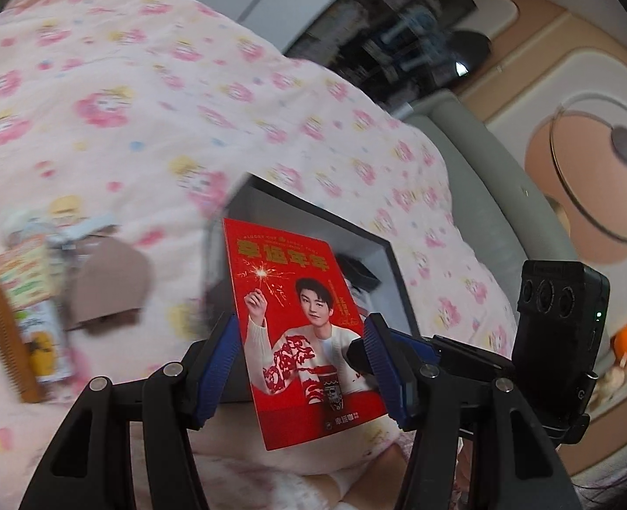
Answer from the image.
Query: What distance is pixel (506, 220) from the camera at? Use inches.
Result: That's 34.8 in.
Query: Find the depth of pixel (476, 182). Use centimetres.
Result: Its depth is about 99.5 cm.
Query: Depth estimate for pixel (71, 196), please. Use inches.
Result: Roughly 8.1 in.
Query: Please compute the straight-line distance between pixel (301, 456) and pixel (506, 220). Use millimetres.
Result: Close to 1084 mm.
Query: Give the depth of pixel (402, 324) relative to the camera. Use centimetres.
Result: About 41.9 cm from the camera.
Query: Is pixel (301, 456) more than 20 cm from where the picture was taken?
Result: yes
